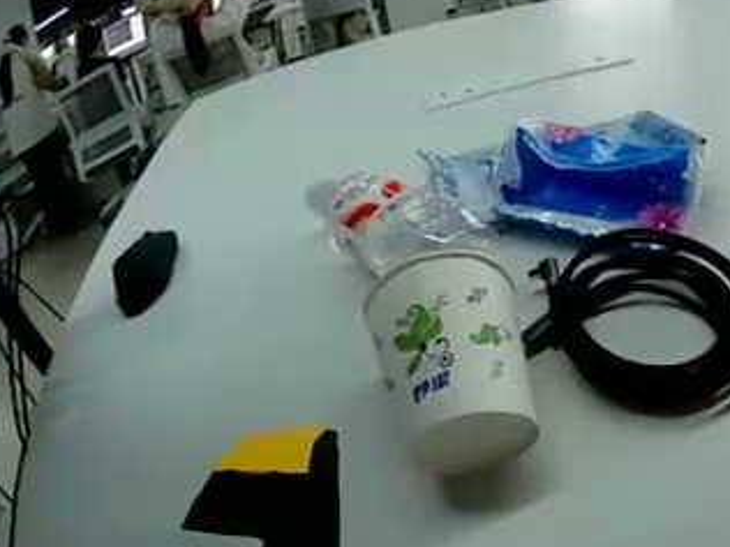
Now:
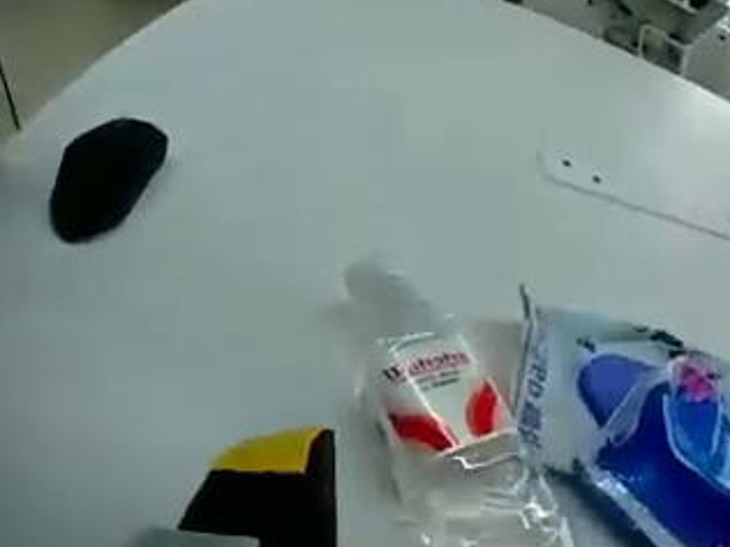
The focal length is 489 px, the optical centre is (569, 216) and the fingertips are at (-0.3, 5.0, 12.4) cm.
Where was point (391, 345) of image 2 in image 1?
[335, 196]
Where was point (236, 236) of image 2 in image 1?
[243, 245]
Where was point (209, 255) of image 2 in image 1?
[231, 262]
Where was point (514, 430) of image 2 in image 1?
[416, 187]
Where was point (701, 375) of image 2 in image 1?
[569, 128]
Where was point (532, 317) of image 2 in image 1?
[433, 161]
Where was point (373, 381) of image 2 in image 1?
[335, 229]
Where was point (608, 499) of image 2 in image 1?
[527, 219]
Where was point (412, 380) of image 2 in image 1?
[348, 198]
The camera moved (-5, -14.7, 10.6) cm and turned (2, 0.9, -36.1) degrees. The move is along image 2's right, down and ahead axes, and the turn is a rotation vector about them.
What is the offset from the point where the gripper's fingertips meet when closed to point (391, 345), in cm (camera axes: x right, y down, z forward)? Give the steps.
Match in image 1: (335, 196)
Lens distortion: too large to triangulate
Depth ≈ 18.7 cm
Right of the camera ≈ -7.3 cm
Down from the camera ≈ 5.3 cm
Offset = (right, down, depth) - fingertips = (-7.3, 5.3, 18.7) - (-0.3, 5.0, 12.4) = (-7.0, 0.3, 6.3) cm
Between the fingers? no
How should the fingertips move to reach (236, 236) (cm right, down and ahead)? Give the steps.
Match in image 1: (243, 245)
Lens distortion: too large to triangulate
Depth ≈ 24.0 cm
Right of the camera ≈ -19.7 cm
Down from the camera ≈ 1.2 cm
Offset = (right, down, depth) - fingertips = (-19.7, 1.2, 24.0) - (-0.3, 5.0, 12.4) = (-19.4, -3.8, 11.6) cm
Between the fingers? no
